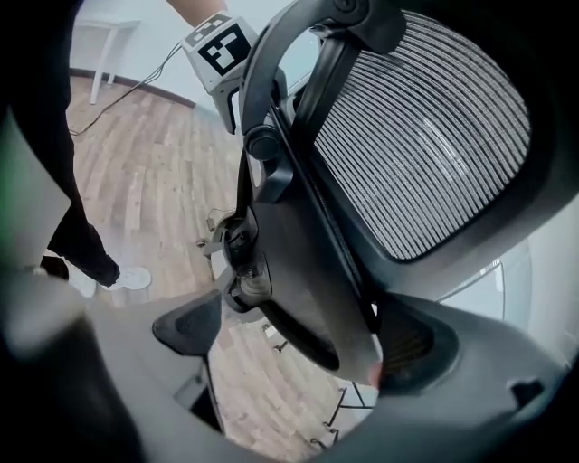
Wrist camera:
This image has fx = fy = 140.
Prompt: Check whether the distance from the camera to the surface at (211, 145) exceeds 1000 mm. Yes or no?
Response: yes

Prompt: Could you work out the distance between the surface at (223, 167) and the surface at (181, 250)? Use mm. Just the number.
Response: 988

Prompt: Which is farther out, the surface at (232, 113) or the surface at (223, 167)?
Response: surface at (223, 167)

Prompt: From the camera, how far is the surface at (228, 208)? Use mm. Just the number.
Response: 1149

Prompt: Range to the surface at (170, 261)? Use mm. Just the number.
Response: 637

